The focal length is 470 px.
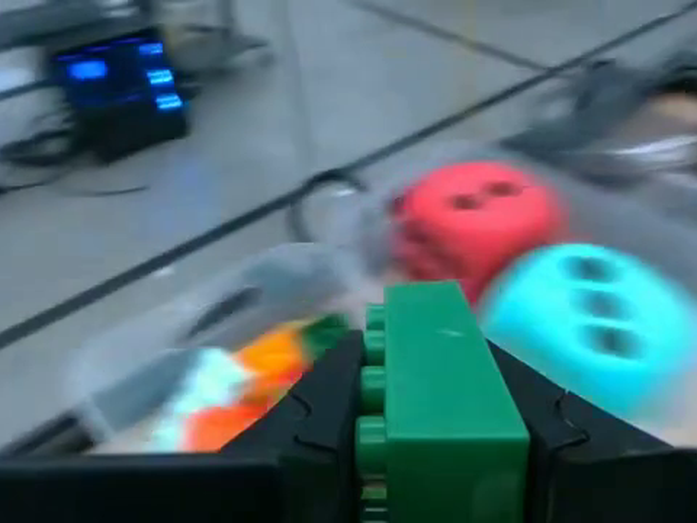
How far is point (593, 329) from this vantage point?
205mm

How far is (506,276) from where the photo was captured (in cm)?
25.5

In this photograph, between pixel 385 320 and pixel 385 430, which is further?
pixel 385 320

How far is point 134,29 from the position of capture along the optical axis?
208.7 cm

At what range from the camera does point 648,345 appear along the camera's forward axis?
198 millimetres

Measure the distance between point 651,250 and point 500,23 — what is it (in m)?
3.181

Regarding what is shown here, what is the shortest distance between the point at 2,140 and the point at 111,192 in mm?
806

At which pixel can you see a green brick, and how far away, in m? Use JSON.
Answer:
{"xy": [440, 384], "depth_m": 0.075}

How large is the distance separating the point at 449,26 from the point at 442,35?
134mm

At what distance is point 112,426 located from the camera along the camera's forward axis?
0.247m

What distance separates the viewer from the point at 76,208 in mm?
1907

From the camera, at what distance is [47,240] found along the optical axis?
5.839 feet

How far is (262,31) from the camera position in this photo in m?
3.129

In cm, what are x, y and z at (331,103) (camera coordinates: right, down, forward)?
(-8.1, -78.3, 235.2)

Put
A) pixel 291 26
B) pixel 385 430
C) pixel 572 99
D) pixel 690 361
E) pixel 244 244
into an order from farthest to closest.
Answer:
1. pixel 291 26
2. pixel 244 244
3. pixel 572 99
4. pixel 690 361
5. pixel 385 430

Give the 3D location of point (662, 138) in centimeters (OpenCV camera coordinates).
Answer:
(25.3, -9.9, 36.8)

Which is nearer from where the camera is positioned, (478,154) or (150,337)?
(150,337)

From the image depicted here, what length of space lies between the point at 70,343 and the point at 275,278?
1.399m
